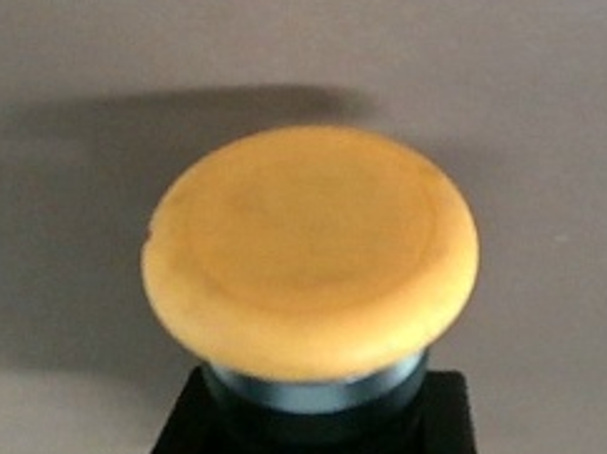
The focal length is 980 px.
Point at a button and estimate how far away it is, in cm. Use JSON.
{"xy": [309, 252], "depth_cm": 11.2}
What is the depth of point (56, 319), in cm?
15.7
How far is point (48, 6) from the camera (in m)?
0.124
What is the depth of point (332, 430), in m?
0.119
